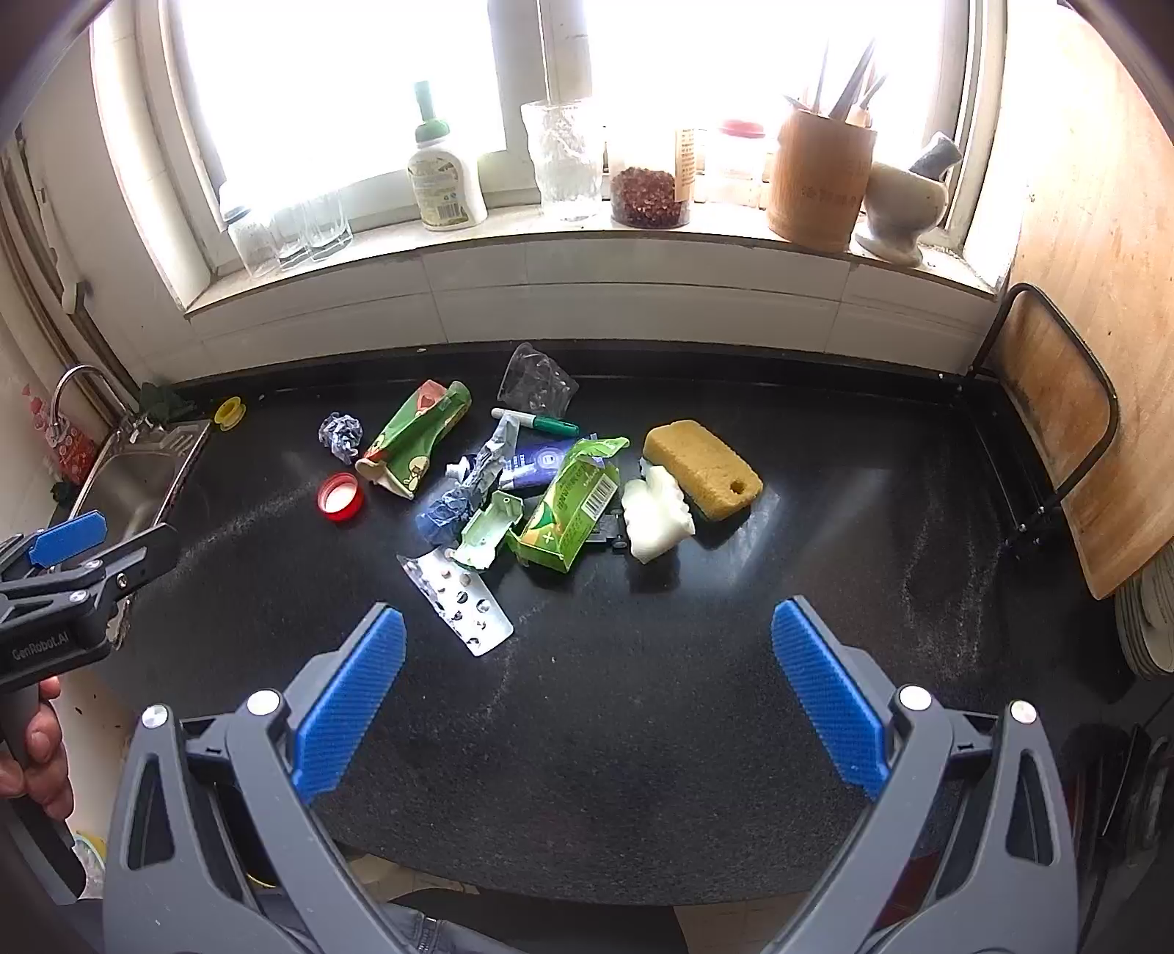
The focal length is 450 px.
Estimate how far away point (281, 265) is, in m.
0.432
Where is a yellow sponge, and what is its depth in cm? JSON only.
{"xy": [719, 481], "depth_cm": 36.9}
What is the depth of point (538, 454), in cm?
43.4
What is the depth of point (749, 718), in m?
0.291
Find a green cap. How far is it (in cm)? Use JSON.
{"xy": [434, 127], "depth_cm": 32.3}
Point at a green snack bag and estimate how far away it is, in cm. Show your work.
Location: (580, 492)
Edge pixels: (532, 560), (605, 438)
Size in the image = √((605 - 532)² + (560 - 438)²) = 142 px
Real size ≈ 11.7 cm
Depth = focal length · real size / size in the image = 450 · 11.7 / 142 = 37.1 cm
